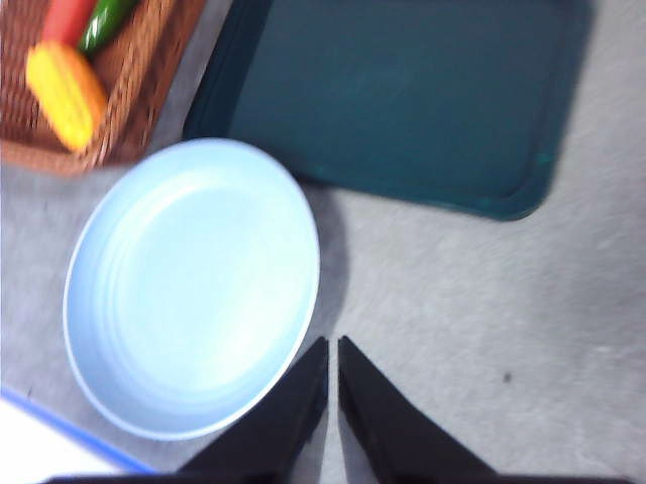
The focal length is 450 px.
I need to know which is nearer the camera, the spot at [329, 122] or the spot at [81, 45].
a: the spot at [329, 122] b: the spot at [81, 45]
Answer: a: the spot at [329, 122]
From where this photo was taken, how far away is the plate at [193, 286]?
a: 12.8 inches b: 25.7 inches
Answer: a: 12.8 inches
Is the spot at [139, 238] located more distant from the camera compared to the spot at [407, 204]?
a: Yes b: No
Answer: a: Yes
